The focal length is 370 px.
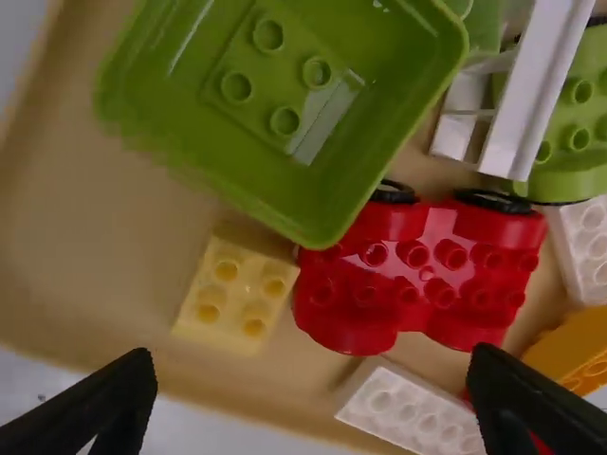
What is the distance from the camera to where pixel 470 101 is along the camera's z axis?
14.3 centimetres

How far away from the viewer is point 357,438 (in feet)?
0.65

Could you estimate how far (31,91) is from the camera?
0.11m

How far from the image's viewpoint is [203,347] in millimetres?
162

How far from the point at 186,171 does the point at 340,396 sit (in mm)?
139

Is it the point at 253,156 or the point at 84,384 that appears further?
the point at 253,156

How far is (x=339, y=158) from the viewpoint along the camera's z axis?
0.12 meters

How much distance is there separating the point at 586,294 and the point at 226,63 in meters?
0.19

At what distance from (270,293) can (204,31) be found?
0.09 m

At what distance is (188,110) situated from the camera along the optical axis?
0.11 m

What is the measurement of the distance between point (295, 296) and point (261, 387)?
5.9cm

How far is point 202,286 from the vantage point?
13.4 cm

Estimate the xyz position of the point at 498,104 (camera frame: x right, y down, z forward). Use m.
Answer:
(0.057, -0.038, 0.111)

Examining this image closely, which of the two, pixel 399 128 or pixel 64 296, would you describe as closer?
pixel 399 128

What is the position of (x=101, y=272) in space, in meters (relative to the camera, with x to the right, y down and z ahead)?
(-0.081, 0.016, 0.142)

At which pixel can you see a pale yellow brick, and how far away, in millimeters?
(238, 294), 136 millimeters

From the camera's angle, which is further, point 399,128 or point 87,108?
point 87,108

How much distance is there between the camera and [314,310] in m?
0.14
